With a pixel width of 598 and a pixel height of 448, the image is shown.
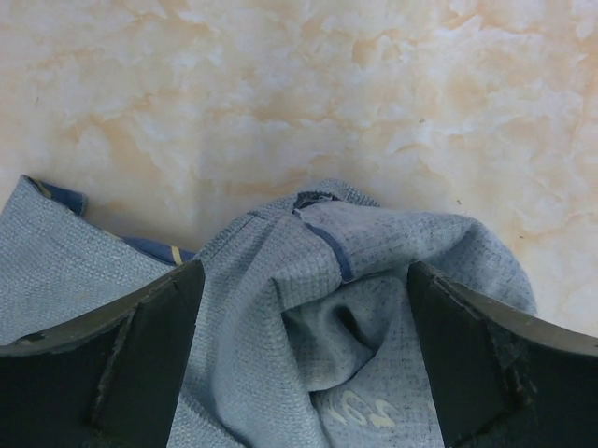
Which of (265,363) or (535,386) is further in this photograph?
(265,363)

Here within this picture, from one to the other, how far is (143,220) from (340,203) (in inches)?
5.85

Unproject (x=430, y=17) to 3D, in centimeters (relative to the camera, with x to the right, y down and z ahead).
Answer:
(8.3, -13.6, 23.7)

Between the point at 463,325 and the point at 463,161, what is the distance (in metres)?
0.17

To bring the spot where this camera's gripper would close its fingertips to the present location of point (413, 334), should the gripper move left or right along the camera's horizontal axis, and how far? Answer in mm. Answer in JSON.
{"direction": "right", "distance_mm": 41}

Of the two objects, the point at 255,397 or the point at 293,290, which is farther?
the point at 255,397

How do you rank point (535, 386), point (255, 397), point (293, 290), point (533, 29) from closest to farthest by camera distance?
1. point (535, 386)
2. point (293, 290)
3. point (255, 397)
4. point (533, 29)

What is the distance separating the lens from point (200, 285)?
14.8 centimetres

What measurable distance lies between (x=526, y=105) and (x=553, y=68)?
0.03m

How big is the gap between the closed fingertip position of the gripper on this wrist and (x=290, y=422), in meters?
0.07

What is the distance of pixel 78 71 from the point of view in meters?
0.25

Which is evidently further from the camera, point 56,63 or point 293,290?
point 56,63

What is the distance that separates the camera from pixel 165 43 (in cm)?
24.9

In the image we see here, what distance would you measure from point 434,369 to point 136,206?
8.37 inches

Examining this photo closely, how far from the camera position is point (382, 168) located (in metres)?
0.24

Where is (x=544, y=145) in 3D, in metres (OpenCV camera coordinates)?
(0.155, -0.051, 0.232)

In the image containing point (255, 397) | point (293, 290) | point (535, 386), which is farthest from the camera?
point (255, 397)

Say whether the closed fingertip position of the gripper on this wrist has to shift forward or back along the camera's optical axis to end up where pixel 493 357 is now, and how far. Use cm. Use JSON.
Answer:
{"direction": "back", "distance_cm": 6.8}

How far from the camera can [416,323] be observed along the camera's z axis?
13.8 centimetres

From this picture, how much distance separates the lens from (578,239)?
23.1cm

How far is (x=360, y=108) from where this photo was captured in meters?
0.24

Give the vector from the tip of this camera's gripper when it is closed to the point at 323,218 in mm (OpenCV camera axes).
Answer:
(8, -22, 9)

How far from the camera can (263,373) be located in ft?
0.51

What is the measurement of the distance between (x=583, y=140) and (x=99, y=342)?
11.09 inches

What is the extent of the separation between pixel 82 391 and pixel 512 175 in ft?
0.82

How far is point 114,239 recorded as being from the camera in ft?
0.70

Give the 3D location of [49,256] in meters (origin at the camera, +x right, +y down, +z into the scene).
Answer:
(-0.155, 0.019, 0.219)
